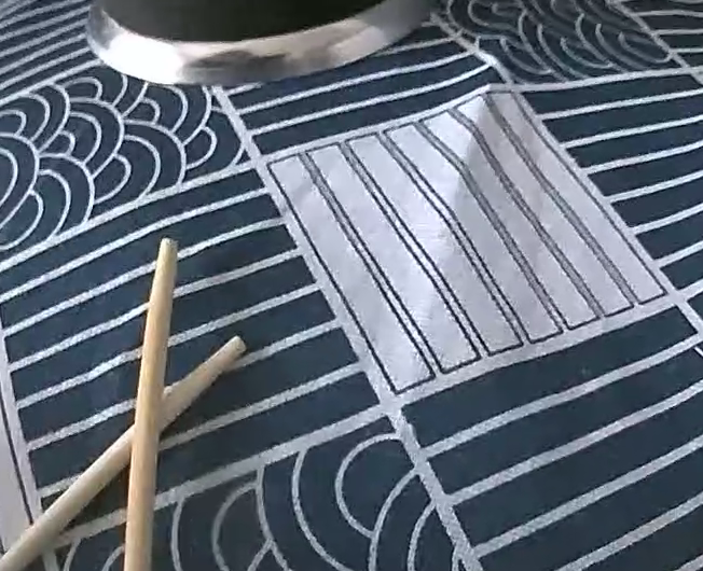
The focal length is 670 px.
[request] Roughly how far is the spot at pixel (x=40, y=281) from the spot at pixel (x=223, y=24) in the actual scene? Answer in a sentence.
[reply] Measured point to point, the spot at pixel (x=40, y=281) and the spot at pixel (x=223, y=24) are 8.8 centimeters apart.
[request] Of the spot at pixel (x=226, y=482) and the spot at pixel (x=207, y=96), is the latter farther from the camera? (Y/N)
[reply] Y
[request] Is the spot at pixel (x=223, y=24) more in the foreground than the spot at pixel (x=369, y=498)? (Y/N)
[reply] N
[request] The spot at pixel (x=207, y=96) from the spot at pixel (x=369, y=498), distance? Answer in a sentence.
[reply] In the real scene, the spot at pixel (x=207, y=96) and the spot at pixel (x=369, y=498) are separated by 12.4 centimeters, point to point.
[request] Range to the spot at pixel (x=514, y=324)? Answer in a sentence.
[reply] Relative to the camera, the spot at pixel (x=514, y=324) sits at a depth of 13.8 centimeters.
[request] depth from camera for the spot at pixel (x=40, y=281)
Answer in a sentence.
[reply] Looking through the camera, the spot at pixel (x=40, y=281) is about 14.9 centimeters away.
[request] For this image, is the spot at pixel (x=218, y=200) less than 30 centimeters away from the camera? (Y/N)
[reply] Y
